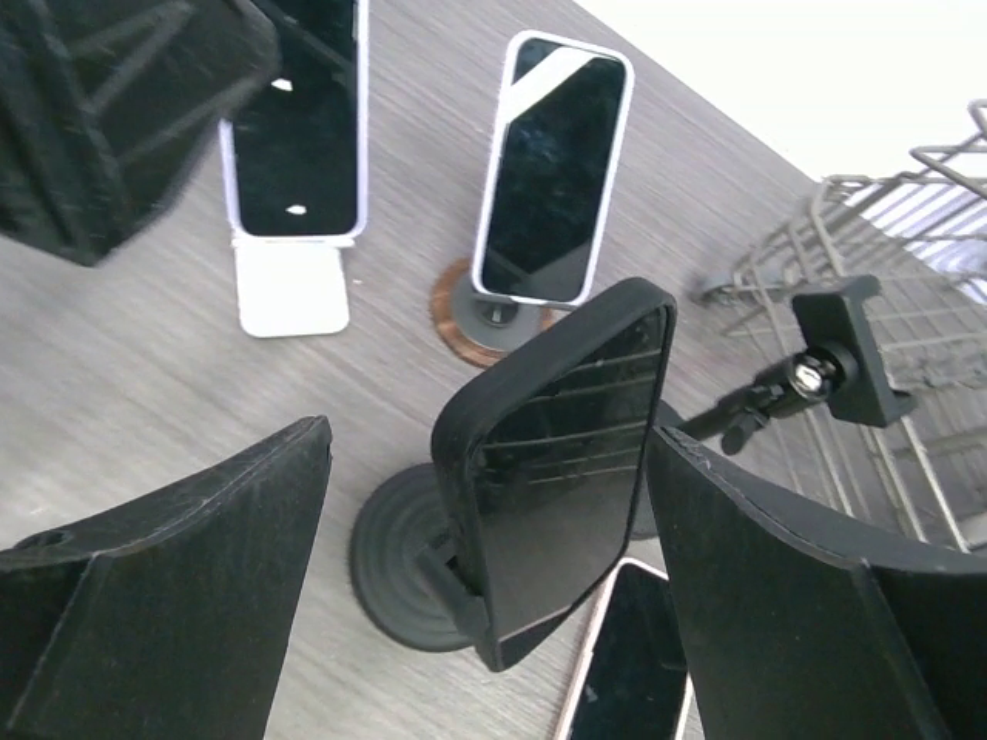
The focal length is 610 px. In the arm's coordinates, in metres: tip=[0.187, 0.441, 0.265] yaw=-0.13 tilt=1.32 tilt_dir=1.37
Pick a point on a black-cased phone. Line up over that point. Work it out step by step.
Black-cased phone: pixel (555, 454)
Where the gripper would land: (484, 442)
Error right in the image ~ 0.018 m
Error up in the image ~ -0.003 m
Image right, in the arm's axes = (cos(yaw), sin(yaw)) = (cos(-0.13), sin(-0.13)) = (0.992, -0.130)
Image up, in the arm's axes = (-sin(yaw), cos(yaw)) = (0.130, 0.992)
Move = error right * image right + error up * image up = 0.018 * (0.992, -0.130) + (-0.003) * (0.130, 0.992) = (0.017, -0.005) m
New position = tip + move = (0.187, 0.441) + (0.017, -0.005) = (0.204, 0.436) m
Distance to move = sqrt(0.017**2 + (-0.005)**2) = 0.018 m
Already lined up (within 0.02 m)? 0.018 < 0.02, so yes
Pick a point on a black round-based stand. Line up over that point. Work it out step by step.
Black round-based stand: pixel (394, 578)
Where the gripper would land: (484, 442)
Error right in the image ~ 0.007 m, ignoring height (the point only appears left of the landing spot because of the viewpoint)
Error up in the image ~ -0.010 m
Image right, in the arm's axes = (cos(yaw), sin(yaw)) = (cos(-0.13), sin(-0.13)) = (0.992, -0.130)
Image up, in the arm's axes = (-sin(yaw), cos(yaw)) = (0.130, 0.992)
Move = error right * image right + error up * image up = 0.007 * (0.992, -0.130) + (-0.010) * (0.130, 0.992) = (0.006, -0.011) m
New position = tip + move = (0.187, 0.441) + (0.006, -0.011) = (0.193, 0.430) m
Distance to move = sqrt(0.006**2 + (-0.011)**2) = 0.013 m
Already lined up (within 0.02 m)? 0.013 < 0.02, so yes
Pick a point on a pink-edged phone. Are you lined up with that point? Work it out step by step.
Pink-edged phone: pixel (633, 655)
Where the gripper would land: (484, 442)
Error right in the image ~ 0.162 m
Error up in the image ~ -0.050 m
Image right, in the arm's axes = (cos(yaw), sin(yaw)) = (cos(-0.13), sin(-0.13)) = (0.992, -0.130)
Image up, in the arm's axes = (-sin(yaw), cos(yaw)) = (0.130, 0.992)
Move = error right * image right + error up * image up = 0.162 * (0.992, -0.130) + (-0.050) * (0.130, 0.992) = (0.154, -0.071) m
New position = tip + move = (0.187, 0.441) + (0.154, -0.071) = (0.341, 0.370) m
Distance to move = sqrt(0.154**2 + (-0.071)**2) = 0.170 m
Lined up (within 0.02 m)? 0.170 >= 0.02, so no
